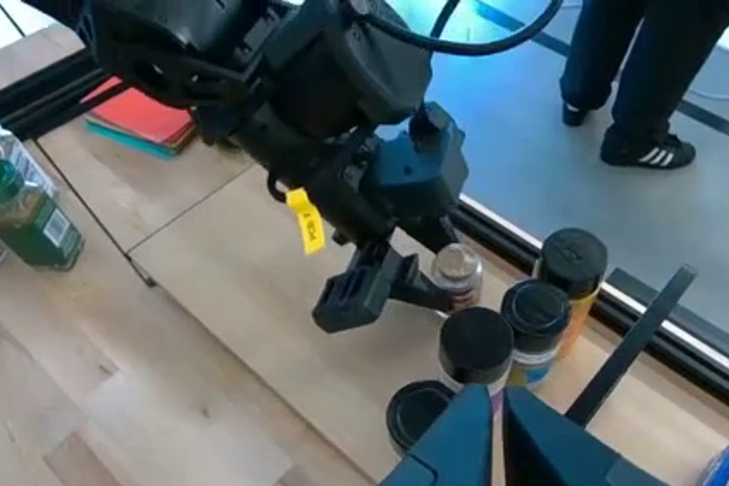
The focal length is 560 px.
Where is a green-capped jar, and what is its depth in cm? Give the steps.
Pixel: (26, 218)
Edges: (0, 238), (45, 193)
Span in the image = √((45 − 0)² + (238 − 193)²) = 64 px
Actual span ≈ 5.5 cm
Distance = focal length × actual span / span in the image = 560 × 5.5 / 64 = 48.1 cm
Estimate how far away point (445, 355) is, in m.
0.336
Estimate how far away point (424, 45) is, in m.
0.293
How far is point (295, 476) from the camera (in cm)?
44.4
